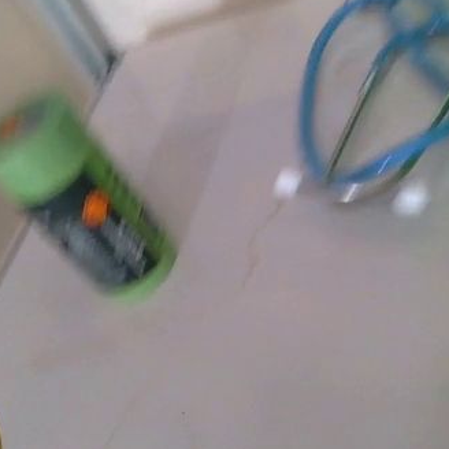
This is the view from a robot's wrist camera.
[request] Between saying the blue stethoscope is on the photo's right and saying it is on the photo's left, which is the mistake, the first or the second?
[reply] the second
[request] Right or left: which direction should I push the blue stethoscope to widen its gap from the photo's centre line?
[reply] right
